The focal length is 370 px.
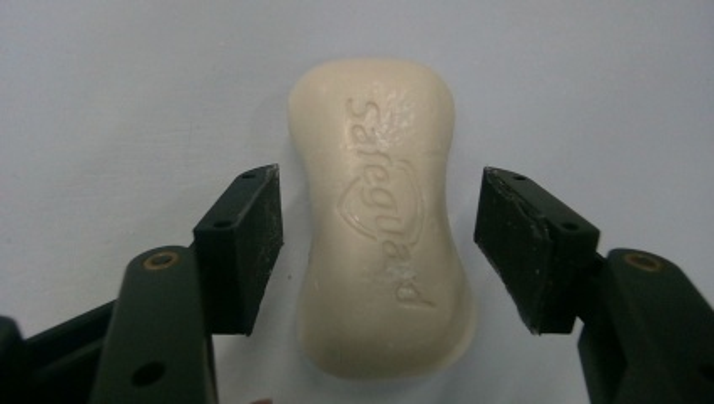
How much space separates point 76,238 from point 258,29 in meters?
0.095

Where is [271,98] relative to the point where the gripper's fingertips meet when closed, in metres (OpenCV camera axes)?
(-0.035, -0.033, 0.024)

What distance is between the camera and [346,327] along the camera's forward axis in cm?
9.6

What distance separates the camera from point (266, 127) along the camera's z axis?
0.425ft

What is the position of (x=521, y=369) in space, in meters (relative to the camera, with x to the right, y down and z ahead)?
(0.056, 0.057, 0.125)

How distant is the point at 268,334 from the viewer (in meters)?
0.119

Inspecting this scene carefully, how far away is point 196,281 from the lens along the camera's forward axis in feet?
0.213

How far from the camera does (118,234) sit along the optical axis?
119mm

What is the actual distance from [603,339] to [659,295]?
0.012 metres

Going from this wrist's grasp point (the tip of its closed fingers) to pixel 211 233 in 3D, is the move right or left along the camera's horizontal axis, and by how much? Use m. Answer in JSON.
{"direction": "left", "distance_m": 0.033}

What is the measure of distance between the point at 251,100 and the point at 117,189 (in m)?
0.054

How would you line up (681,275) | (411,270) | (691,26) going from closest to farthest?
1. (681,275)
2. (411,270)
3. (691,26)

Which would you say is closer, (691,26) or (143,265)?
(143,265)

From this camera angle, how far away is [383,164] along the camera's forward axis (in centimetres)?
10.2

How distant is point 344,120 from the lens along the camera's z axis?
103 millimetres

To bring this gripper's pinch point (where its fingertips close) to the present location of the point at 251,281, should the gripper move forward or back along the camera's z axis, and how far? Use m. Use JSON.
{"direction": "back", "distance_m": 0.027}

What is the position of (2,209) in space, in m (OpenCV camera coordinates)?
(-0.114, 0.002, 0.117)

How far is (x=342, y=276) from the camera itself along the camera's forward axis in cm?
9.7

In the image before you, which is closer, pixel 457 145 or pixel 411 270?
pixel 411 270

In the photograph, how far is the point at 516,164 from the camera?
5.38 inches

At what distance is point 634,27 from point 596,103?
4.0cm

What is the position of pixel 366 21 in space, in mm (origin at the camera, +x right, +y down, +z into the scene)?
(3, -69, 139)

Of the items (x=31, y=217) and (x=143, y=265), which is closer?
(x=143, y=265)

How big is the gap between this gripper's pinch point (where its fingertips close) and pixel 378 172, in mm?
7

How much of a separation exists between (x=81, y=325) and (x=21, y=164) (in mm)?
91

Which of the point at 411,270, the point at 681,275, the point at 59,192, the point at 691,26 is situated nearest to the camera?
the point at 681,275
